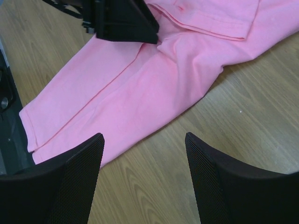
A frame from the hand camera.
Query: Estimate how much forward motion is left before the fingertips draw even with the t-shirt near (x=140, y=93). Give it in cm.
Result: Approximately 13.3 centimetres.
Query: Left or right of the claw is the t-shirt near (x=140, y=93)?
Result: Looks like left.
